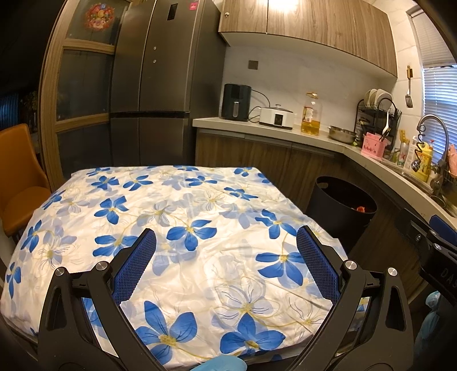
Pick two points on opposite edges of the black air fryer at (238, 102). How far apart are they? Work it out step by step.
Physical size ~ 22.1 cm
Edges: (222, 100), (250, 104)
Size in pixels = sqrt((250 - 222)**2 + (104 - 100)**2) = 28 px
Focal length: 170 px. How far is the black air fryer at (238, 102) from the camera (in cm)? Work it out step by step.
Depth = focal length * physical size / size in pixels = 170 * 22.1 / 28 = 134.2 cm
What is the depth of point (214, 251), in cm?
29.9
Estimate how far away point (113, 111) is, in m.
1.071
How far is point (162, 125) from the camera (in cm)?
100.9
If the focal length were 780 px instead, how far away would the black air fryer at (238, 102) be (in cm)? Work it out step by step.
Depth = focal length * physical size / size in pixels = 780 * 22.1 / 28 = 615.6 cm
